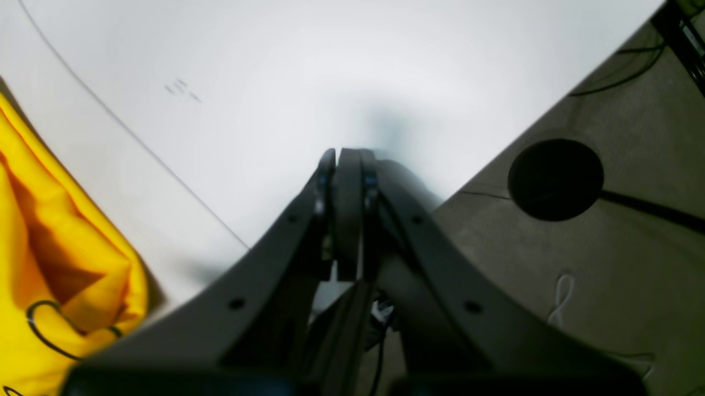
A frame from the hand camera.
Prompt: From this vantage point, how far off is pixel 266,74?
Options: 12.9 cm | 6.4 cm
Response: 12.9 cm

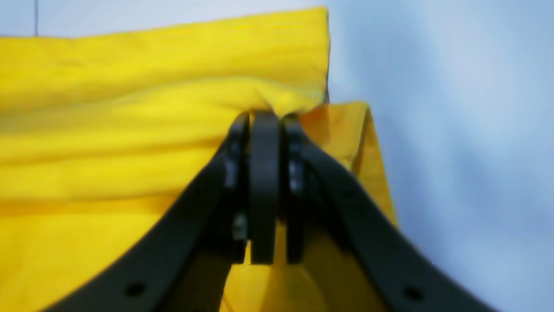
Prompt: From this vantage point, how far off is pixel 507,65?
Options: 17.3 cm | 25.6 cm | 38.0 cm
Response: 17.3 cm

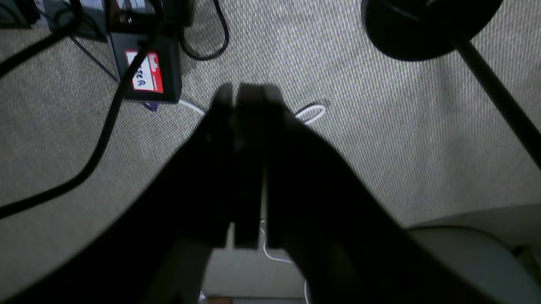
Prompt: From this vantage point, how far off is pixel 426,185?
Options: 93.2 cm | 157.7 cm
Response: 93.2 cm

